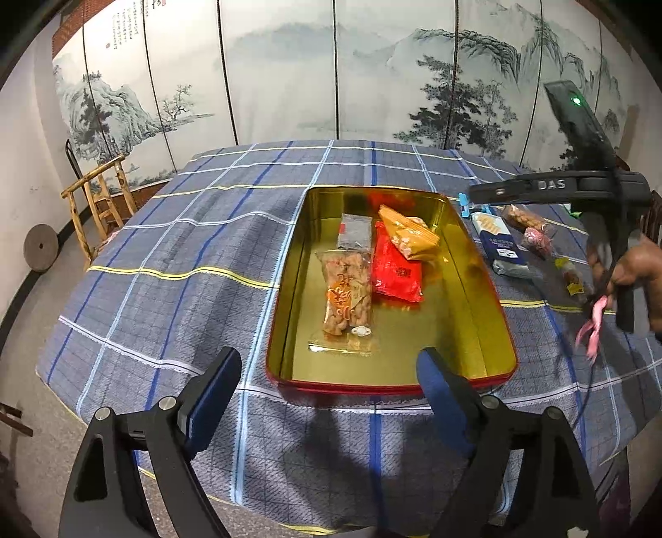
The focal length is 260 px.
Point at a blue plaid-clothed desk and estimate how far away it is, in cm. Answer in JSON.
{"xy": [166, 257], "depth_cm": 29.5}
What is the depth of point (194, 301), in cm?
22.2
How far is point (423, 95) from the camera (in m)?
0.809
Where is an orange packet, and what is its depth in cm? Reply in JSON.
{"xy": [408, 234], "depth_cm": 24.0}
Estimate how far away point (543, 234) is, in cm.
27.7
